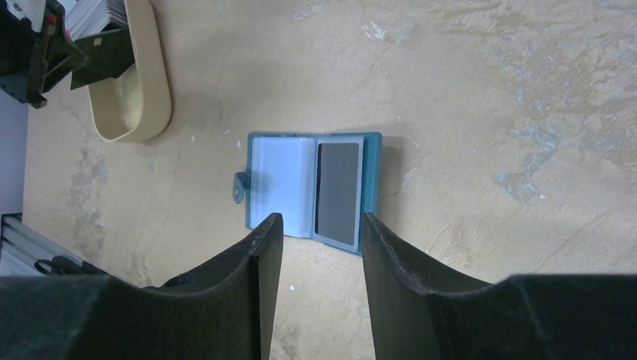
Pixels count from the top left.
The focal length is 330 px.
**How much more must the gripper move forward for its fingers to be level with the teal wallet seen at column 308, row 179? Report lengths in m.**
0.117 m along the approach axis.

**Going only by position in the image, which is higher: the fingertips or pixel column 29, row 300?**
In the image, the fingertips appear higher than pixel column 29, row 300.

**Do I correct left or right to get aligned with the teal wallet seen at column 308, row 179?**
The answer is left.

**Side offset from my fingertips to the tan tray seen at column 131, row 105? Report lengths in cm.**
From here, 25.7 cm left.

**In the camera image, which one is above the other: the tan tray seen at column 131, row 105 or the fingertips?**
The tan tray seen at column 131, row 105 appears above the fingertips in the camera image.

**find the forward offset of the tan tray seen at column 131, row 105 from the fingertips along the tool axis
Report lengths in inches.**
The tan tray seen at column 131, row 105 is 10.8 in ahead.

